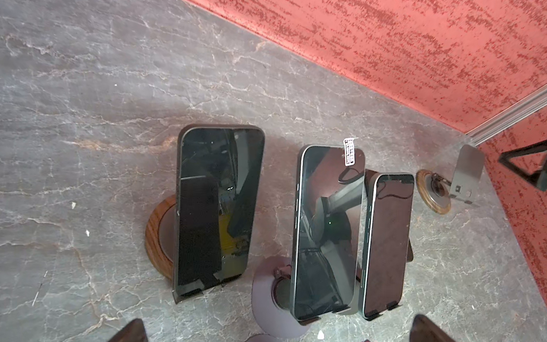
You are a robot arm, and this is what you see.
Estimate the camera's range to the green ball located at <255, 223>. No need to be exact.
no green ball visible

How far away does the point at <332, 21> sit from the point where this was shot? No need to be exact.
~53 centimeters

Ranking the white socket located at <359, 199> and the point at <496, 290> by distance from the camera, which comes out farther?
not in frame

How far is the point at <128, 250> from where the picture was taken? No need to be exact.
~26 centimeters

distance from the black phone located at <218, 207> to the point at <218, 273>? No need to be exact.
~7 centimeters

